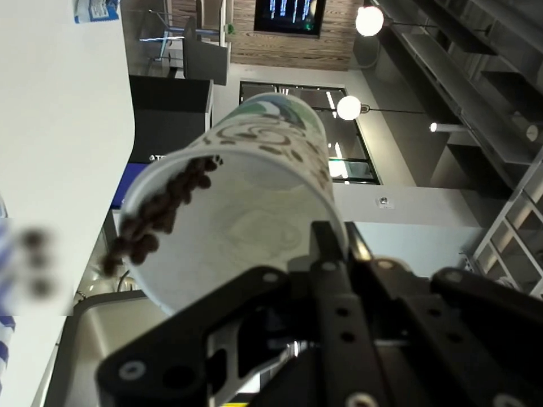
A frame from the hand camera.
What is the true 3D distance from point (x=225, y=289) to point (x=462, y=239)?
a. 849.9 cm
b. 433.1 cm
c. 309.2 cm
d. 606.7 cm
b
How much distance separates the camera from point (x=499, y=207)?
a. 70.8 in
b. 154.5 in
b
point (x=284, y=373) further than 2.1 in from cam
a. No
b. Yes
b
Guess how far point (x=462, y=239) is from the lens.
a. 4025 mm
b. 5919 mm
a
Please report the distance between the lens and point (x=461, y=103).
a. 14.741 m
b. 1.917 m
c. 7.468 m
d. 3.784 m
d
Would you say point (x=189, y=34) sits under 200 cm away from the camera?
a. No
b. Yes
a
